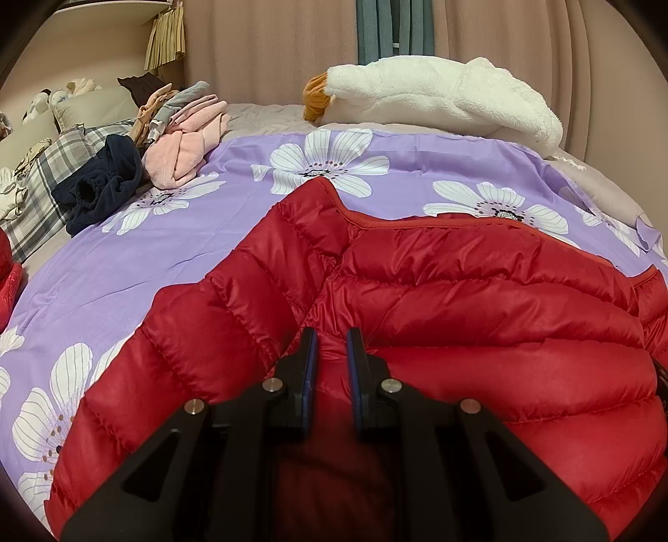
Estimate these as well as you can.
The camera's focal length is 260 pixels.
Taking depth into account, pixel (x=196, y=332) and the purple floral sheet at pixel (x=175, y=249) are 20 centimeters apart.
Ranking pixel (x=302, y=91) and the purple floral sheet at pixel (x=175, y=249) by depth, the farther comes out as pixel (x=302, y=91).
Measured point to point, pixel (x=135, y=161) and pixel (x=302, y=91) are 97 centimeters apart.
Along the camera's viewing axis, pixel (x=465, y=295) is 10 centimeters out.
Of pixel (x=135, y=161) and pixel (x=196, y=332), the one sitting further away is pixel (x=135, y=161).
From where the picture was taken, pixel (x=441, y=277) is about 11 centimeters away.
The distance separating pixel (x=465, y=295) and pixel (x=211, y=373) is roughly 11 centimeters.
